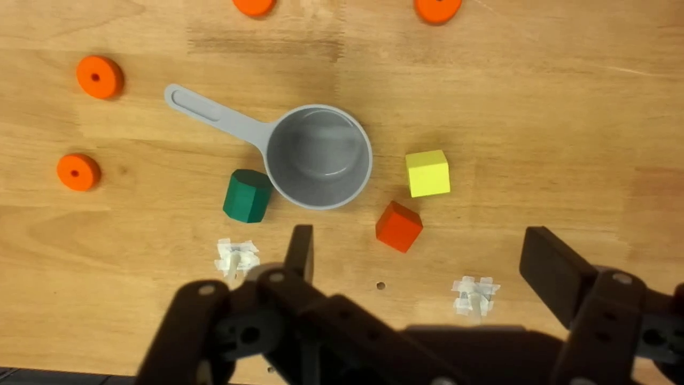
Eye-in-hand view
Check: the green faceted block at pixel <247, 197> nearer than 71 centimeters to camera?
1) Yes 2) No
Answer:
1
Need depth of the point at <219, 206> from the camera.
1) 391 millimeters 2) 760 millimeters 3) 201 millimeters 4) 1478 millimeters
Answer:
1
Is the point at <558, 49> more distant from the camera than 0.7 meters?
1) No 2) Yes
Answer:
1
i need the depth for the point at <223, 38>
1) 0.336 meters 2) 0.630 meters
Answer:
1
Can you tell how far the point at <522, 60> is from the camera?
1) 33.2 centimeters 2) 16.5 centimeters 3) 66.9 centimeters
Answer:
1
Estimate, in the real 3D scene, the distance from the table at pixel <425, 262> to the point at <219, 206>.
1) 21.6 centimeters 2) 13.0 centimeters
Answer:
1
